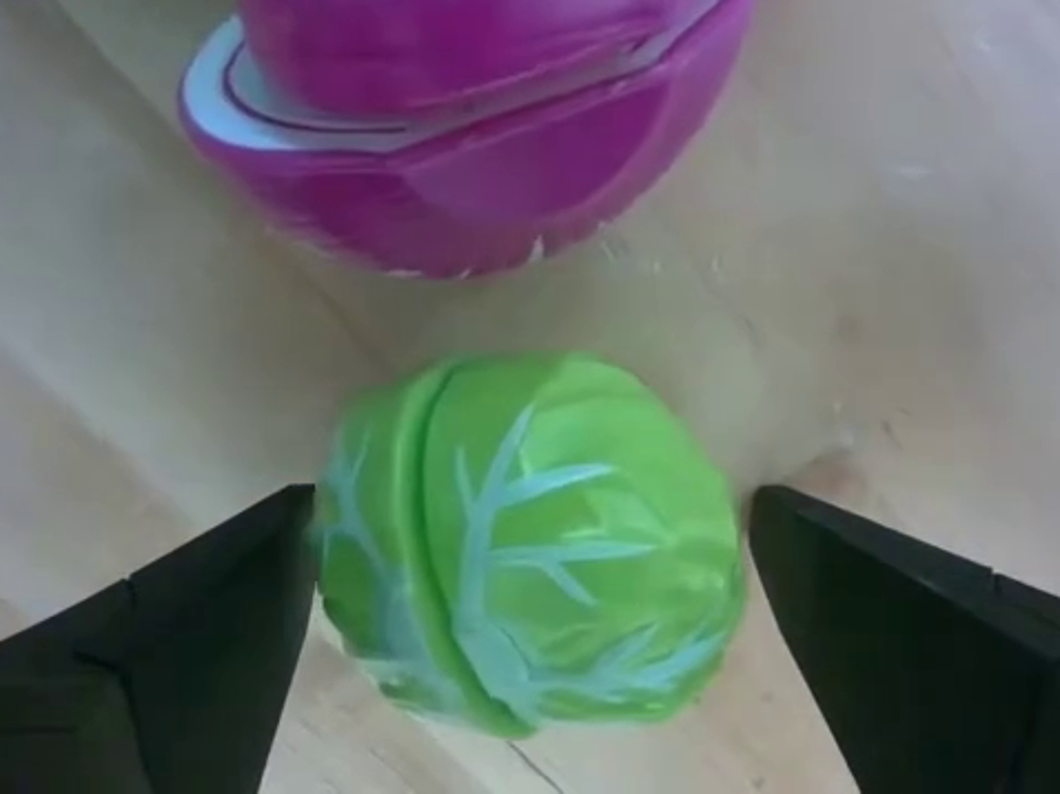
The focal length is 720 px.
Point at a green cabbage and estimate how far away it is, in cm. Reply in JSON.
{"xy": [526, 546], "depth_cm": 7.6}
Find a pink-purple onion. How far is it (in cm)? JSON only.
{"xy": [446, 118], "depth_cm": 5.5}
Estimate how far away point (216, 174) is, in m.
0.102
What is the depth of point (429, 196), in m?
0.058
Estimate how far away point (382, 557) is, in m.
0.082
